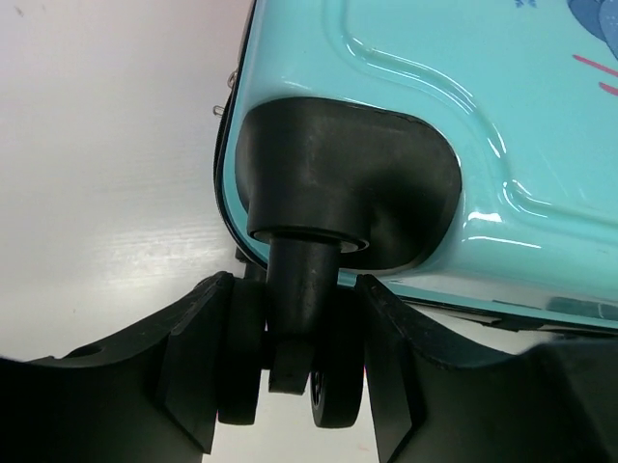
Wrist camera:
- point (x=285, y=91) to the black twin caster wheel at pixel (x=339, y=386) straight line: 9.6cm
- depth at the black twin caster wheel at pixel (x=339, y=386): 12.3cm
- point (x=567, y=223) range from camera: 14.0cm
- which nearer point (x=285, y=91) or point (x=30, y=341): Point (x=285, y=91)
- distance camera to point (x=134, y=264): 33.2cm
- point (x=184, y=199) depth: 34.5cm
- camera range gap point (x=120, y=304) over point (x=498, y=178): 19.1cm
